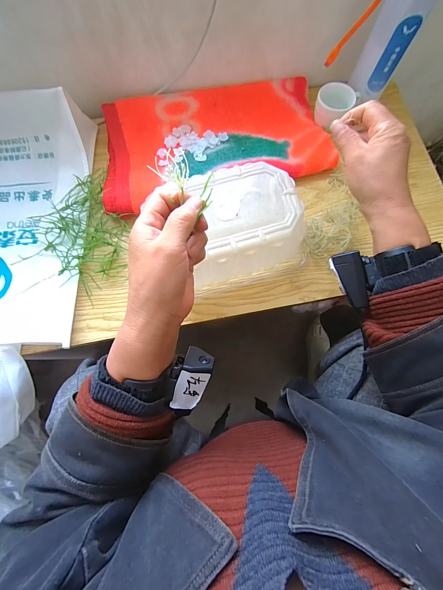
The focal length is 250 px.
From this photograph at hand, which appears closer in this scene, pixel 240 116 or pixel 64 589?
pixel 64 589

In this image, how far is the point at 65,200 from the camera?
0.386m

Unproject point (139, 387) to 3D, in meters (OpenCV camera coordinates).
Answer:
(-0.071, 0.081, 0.219)

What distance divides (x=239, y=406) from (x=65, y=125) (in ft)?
2.386

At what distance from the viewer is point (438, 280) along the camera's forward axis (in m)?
0.237

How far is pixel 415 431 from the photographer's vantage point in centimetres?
22.5

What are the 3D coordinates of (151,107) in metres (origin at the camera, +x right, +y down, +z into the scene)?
(-0.119, -0.318, 0.425)

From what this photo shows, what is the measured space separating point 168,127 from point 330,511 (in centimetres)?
54.0

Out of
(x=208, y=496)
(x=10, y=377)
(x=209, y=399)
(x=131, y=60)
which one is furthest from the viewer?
(x=209, y=399)

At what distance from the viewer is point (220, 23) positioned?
36.2 cm

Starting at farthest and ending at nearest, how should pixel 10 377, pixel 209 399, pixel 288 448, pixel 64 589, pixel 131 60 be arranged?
pixel 209 399 → pixel 131 60 → pixel 10 377 → pixel 288 448 → pixel 64 589

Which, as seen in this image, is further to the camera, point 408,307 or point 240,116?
point 240,116

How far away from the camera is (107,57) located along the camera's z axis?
0.384 m

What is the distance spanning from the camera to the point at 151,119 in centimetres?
42.8

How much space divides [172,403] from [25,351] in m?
0.252

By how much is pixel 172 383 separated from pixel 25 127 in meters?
0.462

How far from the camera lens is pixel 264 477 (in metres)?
0.220

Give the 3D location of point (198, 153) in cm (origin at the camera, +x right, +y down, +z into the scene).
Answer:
(-3.9, -23.4, 41.6)

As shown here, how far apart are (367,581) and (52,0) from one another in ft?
2.094

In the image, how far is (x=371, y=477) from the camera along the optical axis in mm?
182

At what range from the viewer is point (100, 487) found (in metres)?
0.211

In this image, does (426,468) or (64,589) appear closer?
(64,589)

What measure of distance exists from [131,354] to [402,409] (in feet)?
0.927
